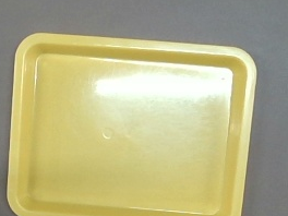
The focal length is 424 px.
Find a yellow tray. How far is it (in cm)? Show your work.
Position in the image: (129, 139)
Edge pixels: (12, 125), (248, 143)
Apparent size = √((248 − 12)² + (143 − 125)²) = 237 px
True size ≈ 33.1 cm
Depth = focal length × true size / apparent size = 424 × 33.1 / 237 = 59.2 cm
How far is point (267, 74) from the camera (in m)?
0.59
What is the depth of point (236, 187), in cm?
59.0
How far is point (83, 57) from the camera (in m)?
0.60
